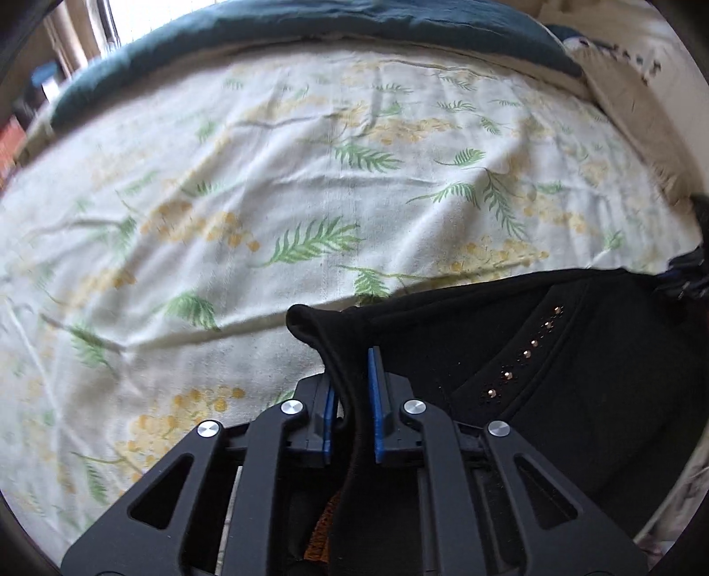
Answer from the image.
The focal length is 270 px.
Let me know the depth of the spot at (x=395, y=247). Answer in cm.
15.5 centimetres
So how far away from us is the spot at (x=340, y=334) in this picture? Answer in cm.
11.1 centimetres
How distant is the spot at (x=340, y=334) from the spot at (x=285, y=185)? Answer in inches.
4.5 inches
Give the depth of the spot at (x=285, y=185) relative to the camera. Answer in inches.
6.8 inches
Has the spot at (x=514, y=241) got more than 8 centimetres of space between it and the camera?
yes
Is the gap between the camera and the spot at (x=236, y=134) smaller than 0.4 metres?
yes
